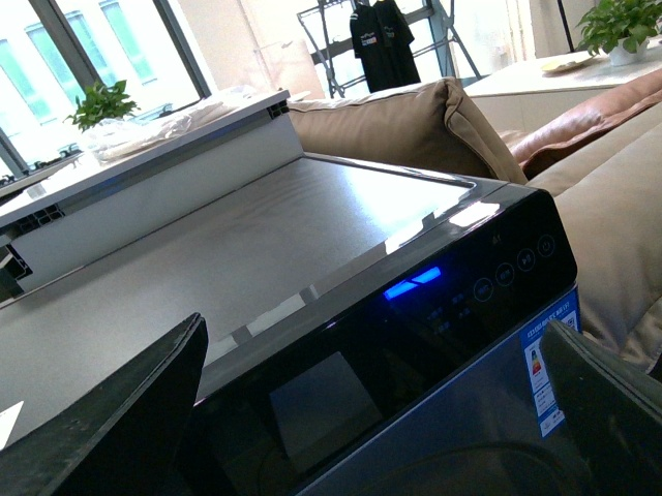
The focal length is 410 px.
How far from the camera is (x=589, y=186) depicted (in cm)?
53.7

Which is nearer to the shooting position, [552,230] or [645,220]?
[552,230]

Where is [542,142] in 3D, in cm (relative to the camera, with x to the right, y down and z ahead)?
(51.2, -27.0, 98.9)

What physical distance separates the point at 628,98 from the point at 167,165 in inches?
37.17

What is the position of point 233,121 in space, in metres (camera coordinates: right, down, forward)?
(-0.156, -0.213, 0.663)

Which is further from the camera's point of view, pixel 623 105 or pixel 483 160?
pixel 623 105

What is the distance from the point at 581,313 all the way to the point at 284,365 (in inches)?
11.93

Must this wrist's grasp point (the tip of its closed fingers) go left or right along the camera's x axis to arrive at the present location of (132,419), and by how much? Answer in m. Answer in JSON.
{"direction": "left", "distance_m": 0.044}

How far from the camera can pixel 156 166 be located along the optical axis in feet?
2.09

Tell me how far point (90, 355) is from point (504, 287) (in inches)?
13.70

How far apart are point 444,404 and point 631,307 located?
24.2 cm

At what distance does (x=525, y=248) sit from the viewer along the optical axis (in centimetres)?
31.0

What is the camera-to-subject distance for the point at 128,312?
16.34 inches

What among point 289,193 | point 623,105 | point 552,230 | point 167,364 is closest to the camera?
point 167,364

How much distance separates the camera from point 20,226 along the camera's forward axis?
1.919 ft

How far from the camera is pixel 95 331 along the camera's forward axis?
0.40 meters

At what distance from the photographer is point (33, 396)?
32.4 cm

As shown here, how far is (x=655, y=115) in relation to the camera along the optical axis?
732 millimetres

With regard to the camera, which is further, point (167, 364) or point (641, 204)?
point (641, 204)

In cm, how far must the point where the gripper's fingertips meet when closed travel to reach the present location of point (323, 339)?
16.7

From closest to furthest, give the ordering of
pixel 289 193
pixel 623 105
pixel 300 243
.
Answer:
pixel 300 243 < pixel 289 193 < pixel 623 105

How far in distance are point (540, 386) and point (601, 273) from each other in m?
0.14

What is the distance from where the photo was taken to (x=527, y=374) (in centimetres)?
33.6

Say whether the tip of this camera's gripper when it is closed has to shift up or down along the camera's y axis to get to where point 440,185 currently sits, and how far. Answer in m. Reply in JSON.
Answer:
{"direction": "up", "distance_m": 0.084}

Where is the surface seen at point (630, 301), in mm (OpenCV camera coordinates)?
(297, 47, 404)

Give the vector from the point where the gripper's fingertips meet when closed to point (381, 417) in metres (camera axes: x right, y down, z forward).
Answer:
(0.025, 0.095, 0.182)
